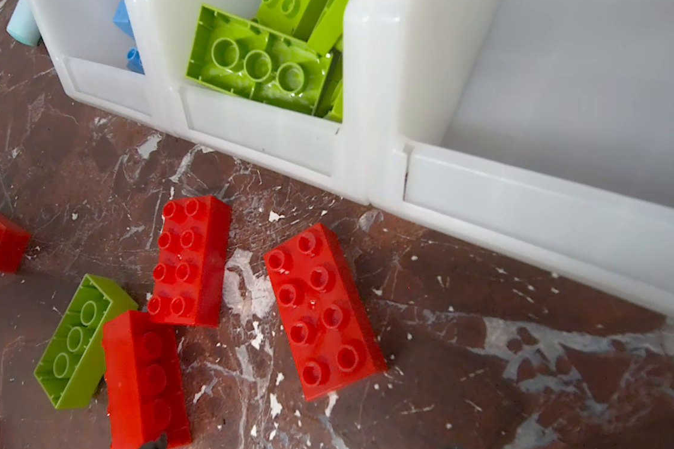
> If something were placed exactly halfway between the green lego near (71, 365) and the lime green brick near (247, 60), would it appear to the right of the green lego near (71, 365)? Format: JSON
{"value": "yes"}
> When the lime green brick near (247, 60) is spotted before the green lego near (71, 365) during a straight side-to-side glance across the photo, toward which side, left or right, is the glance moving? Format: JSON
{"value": "left"}
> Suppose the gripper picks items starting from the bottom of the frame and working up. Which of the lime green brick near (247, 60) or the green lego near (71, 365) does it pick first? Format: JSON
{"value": "the green lego"}
